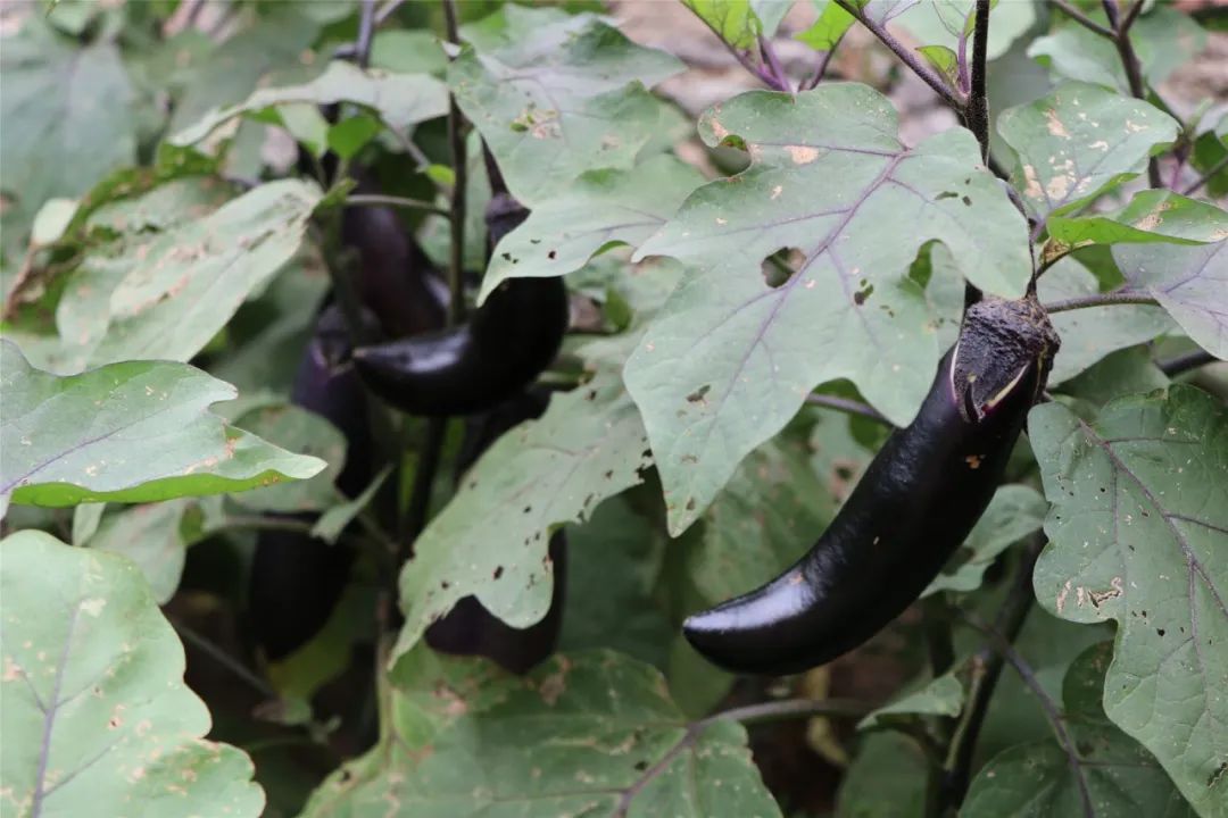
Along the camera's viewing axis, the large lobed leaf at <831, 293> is 68.7 cm out.
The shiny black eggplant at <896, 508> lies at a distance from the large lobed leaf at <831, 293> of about 10.4 cm.
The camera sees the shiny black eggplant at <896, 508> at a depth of 73.7 cm.
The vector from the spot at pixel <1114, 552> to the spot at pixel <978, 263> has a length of 14.5 cm.
